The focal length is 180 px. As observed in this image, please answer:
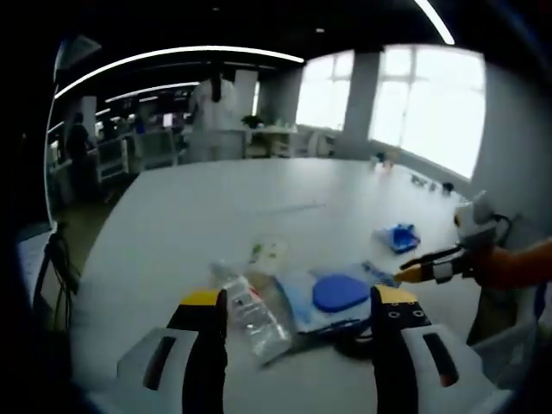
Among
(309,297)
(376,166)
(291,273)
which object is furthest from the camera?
(376,166)

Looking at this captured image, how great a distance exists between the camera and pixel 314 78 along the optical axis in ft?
11.072

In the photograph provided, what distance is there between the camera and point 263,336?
182 mm

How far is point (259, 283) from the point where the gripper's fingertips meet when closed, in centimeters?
14.4

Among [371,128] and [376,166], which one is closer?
[376,166]

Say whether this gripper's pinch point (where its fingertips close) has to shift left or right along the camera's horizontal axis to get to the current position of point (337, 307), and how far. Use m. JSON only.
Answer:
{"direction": "right", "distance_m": 0.065}

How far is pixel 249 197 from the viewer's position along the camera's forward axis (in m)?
0.581

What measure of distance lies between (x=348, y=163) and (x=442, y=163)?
1.532m

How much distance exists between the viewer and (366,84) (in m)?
2.321

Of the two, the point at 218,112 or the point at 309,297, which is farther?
the point at 218,112

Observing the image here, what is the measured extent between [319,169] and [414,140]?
192.9 cm

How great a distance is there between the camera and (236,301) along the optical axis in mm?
203

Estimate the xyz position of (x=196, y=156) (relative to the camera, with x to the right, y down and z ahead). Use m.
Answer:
(-0.696, -0.402, 1.134)

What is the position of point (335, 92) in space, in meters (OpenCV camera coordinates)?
(0.827, -2.352, 2.972)

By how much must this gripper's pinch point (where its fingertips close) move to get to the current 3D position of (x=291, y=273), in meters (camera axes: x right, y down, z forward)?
(-0.002, 0.048, 0.161)

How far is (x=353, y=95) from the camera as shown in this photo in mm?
2628

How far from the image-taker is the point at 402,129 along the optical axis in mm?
2066

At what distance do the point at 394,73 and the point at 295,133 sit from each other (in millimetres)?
1961

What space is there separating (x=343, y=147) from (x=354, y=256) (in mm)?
3094

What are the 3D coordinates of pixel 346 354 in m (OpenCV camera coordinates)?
(0.074, 0.200, 0.194)

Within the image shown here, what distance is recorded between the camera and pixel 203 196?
1.823ft

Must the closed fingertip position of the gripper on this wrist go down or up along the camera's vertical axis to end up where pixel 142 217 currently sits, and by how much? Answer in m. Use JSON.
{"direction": "up", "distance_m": 0.036}

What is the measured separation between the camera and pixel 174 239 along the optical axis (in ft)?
1.163

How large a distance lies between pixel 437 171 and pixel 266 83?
19.654 feet

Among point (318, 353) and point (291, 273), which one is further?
point (291, 273)

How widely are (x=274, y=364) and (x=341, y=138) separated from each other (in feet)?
11.298

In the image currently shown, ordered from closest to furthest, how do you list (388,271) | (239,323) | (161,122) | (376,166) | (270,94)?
(239,323), (388,271), (376,166), (161,122), (270,94)
